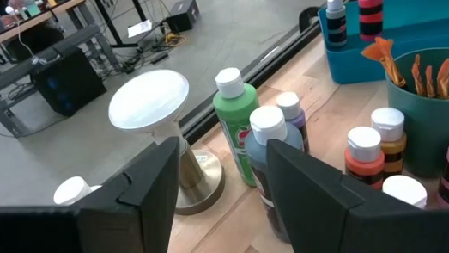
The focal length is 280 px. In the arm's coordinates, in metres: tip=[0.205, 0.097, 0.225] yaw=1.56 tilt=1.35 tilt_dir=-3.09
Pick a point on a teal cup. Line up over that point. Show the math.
Teal cup: pixel (437, 115)
Going straight down, the gripper lands: below the picture
Error right in the picture ≈ 0.177 m
Error up in the picture ≈ 0.117 m
Picture right, in the arm's axes = (cos(yaw), sin(yaw)) = (cos(1.56), sin(1.56)) = (0.011, 1.000)
Picture up, in the arm's axes = (-sin(yaw), cos(yaw)) = (-1.000, 0.011)
Move = error right × picture right + error up × picture up = 0.177 × (0.011, 1.000) + 0.117 × (-1.000, 0.011) = (-0.115, 0.178) m
New position = tip + move = (0.205, 0.097) + (-0.115, 0.178) = (0.090, 0.275) m
Distance to move = √((-0.115)² + 0.178²) = 0.212 m
Already lined up (within 0.02 m)? 0.212 ≥ 0.02, so no
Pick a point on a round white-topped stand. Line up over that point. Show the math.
Round white-topped stand: pixel (147, 103)
Going straight down, the gripper lands: below the picture
Error right in the picture ≈ -0.085 m
Error up in the picture ≈ 0.163 m
Picture right, in the arm's axes = (cos(yaw), sin(yaw)) = (cos(1.56), sin(1.56)) = (0.011, 1.000)
Picture up, in the arm's axes = (-sin(yaw), cos(yaw)) = (-1.000, 0.011)
Move = error right × picture right + error up × picture up = -0.085 × (0.011, 1.000) + 0.163 × (-1.000, 0.011) = (-0.164, -0.083) m
New position = tip + move = (0.205, 0.097) + (-0.164, -0.083) = (0.041, 0.014) m
Distance to move = √((-0.164)² + (-0.083)²) = 0.184 m
Already lined up (within 0.02 m)? 0.184 ≥ 0.02, so no
